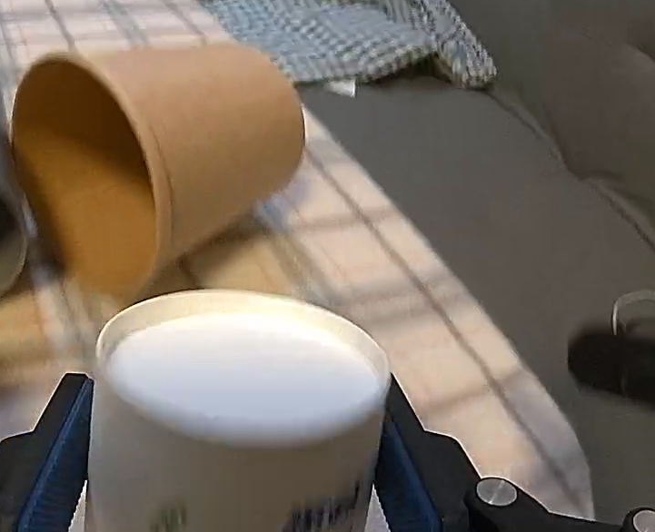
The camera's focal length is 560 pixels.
Query: Camera distance of point (x=303, y=42), in cm?
Result: 84.3 cm
Query: Where along the depth axis is point (x=624, y=309), counting from the camera, in cm?
Result: 63.3 cm
Query: At what distance from the camera does point (x=88, y=208) appear, in cm?
Result: 21.4 cm
Query: Let me know the depth of point (x=481, y=453). (in cm)
Result: 19.9 cm
Query: What distance separates point (x=296, y=356) from the camera, in cm?
Result: 9.9 cm
